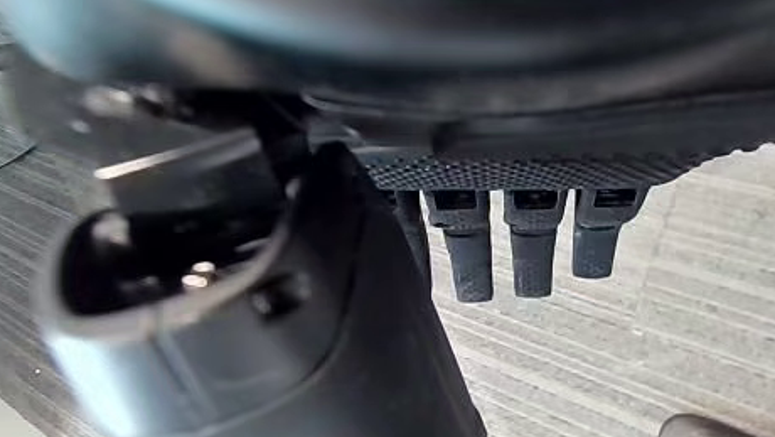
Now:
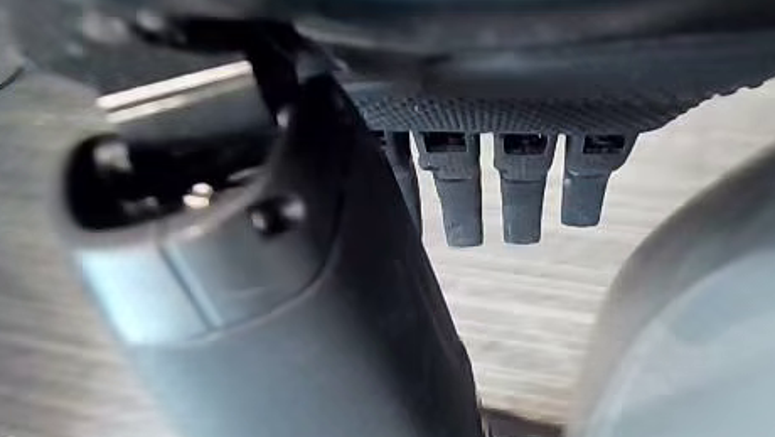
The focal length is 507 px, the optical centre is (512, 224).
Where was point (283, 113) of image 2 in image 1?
on the gripper
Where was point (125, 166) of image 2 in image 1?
on the gripper
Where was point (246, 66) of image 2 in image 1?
moved
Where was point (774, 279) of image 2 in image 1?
hidden
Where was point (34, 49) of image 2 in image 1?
on the gripper
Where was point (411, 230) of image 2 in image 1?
on the gripper
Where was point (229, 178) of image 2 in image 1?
on the gripper
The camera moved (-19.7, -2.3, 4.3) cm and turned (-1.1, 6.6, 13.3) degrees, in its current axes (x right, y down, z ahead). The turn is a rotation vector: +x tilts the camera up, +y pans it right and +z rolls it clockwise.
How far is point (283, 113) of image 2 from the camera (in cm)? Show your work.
Match in image 1: it moves with the camera, so can't triangulate
Depth by eye ≈ 4.6 cm
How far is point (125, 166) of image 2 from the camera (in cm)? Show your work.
Match in image 1: it moves with the camera, so can't triangulate
Depth by eye ≈ 4.5 cm
